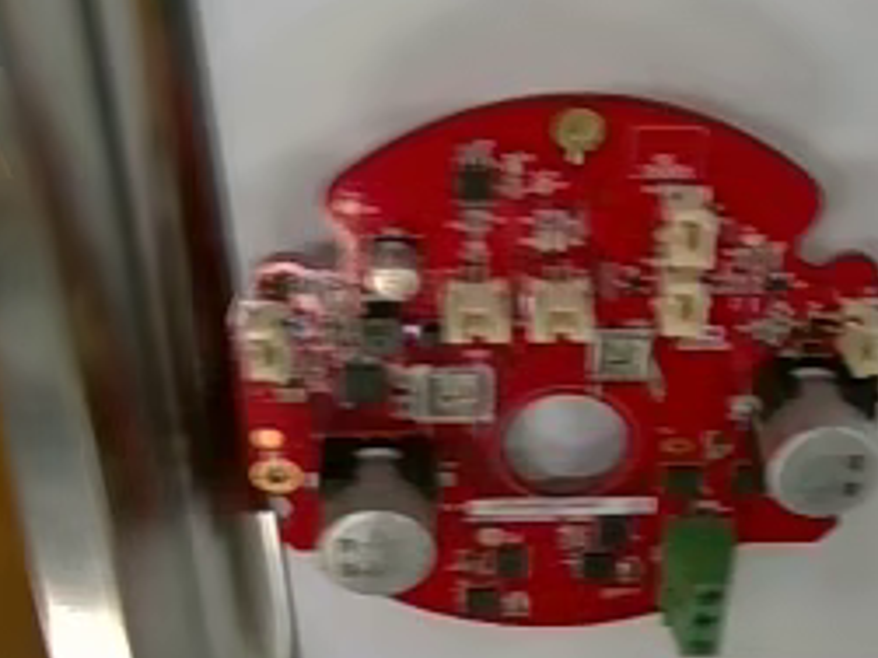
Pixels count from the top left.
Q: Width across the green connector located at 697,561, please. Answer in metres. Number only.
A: 0.010
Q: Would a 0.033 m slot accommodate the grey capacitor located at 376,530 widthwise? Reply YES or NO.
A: YES.
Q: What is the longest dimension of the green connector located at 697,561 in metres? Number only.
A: 0.021
